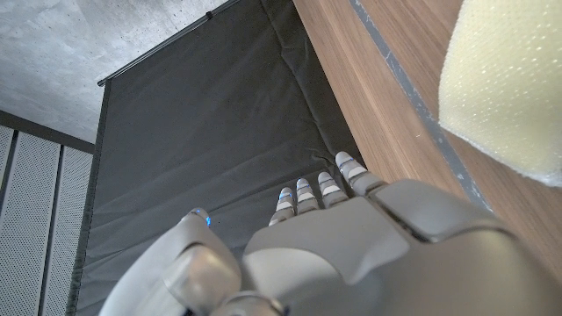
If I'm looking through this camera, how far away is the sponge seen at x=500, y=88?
0.109 metres
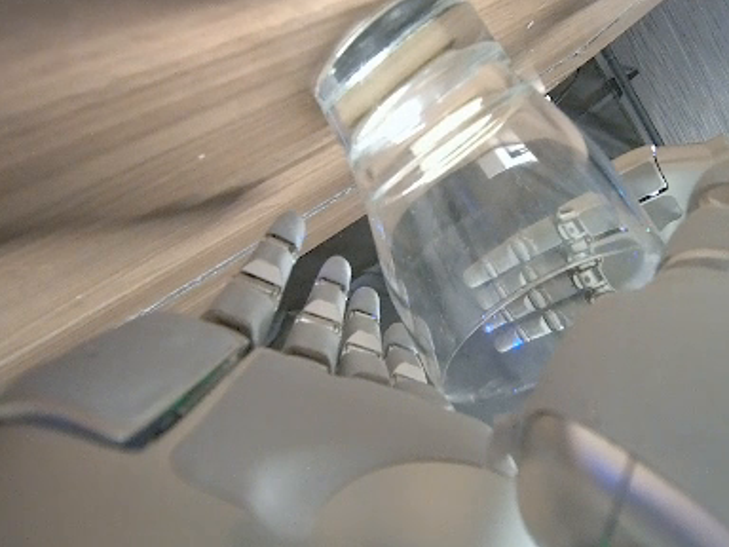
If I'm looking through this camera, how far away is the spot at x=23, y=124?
0.086 metres
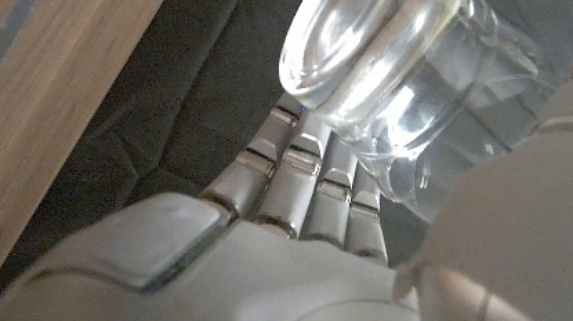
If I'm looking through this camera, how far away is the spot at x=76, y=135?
0.478 metres
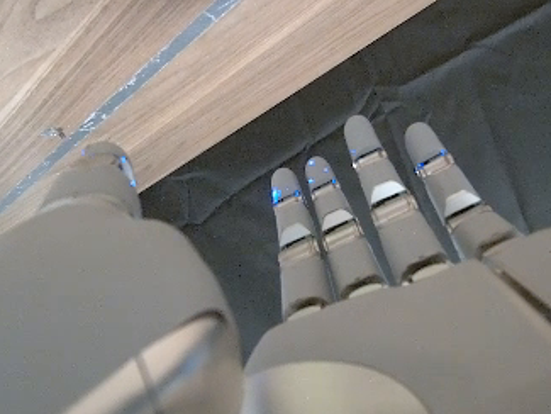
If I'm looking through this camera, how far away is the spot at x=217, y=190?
0.653 metres
